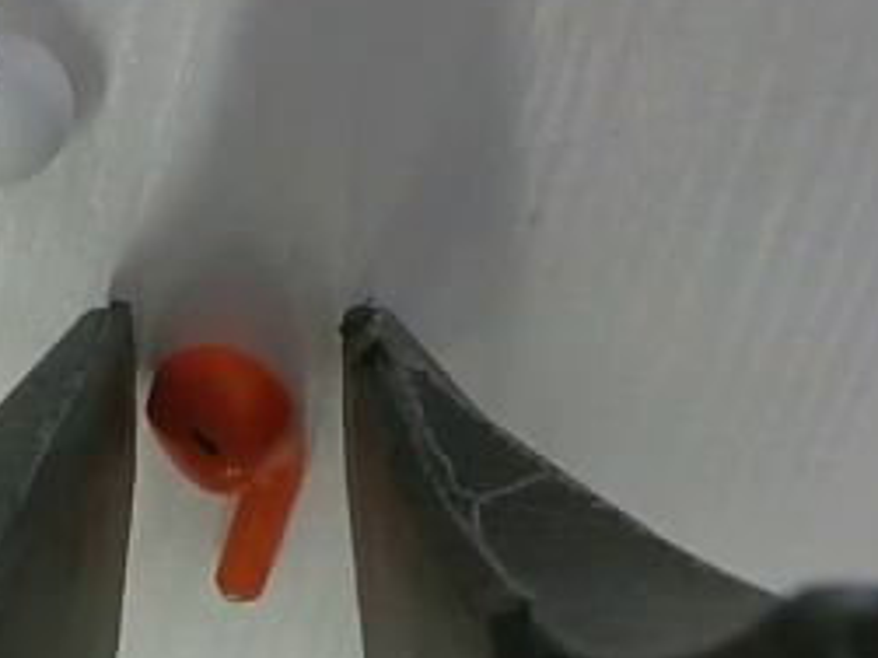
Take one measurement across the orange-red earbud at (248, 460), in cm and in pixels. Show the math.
True size: about 1.2 cm
Edge pixels: (198, 482), (301, 439)
Size in the image = sqrt((301 - 198)^2 + (482 - 439)^2) = 112 px
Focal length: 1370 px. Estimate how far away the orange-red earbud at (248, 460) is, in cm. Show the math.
Depth = focal length * true size / size in the image = 1370 * 1.2 / 112 = 14.7 cm
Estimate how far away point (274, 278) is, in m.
0.150
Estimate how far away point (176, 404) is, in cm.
15.1
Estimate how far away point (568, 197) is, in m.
0.146
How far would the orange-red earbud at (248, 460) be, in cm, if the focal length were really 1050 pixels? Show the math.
Depth = focal length * true size / size in the image = 1050 * 1.2 / 112 = 11.2 cm
